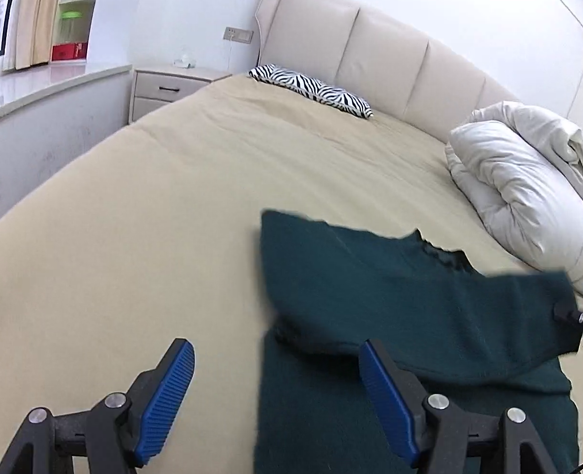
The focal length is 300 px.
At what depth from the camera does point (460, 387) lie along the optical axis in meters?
0.206

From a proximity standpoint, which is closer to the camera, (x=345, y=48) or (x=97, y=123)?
(x=97, y=123)

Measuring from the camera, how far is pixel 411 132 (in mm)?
1386

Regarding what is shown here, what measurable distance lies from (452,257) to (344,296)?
24.8cm

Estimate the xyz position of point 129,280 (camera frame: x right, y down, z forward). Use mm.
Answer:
(-128, 32, 206)

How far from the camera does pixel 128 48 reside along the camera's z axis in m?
1.376

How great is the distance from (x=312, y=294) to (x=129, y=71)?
1.813m

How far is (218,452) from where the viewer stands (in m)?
0.130

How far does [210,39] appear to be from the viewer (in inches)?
63.27

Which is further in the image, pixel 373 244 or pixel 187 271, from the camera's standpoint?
pixel 373 244

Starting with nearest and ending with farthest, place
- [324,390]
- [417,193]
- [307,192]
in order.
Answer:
[324,390] < [307,192] < [417,193]

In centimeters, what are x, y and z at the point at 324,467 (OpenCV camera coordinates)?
(2.1, 13.3, 13.3)

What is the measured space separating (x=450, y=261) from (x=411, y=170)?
1.503 feet

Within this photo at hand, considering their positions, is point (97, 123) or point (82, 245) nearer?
point (82, 245)

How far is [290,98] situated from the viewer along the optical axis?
1057 millimetres

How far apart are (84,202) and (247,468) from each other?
11.70 inches

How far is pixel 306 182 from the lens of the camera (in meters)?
0.453

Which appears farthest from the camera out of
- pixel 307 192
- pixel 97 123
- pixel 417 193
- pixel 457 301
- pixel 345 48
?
pixel 345 48

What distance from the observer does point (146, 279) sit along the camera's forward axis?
212 millimetres

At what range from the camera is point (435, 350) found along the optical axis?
0.234 metres

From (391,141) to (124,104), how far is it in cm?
148.5

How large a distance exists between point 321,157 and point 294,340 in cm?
44.1

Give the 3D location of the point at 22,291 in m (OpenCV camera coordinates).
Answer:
(-0.212, 0.037, 0.157)
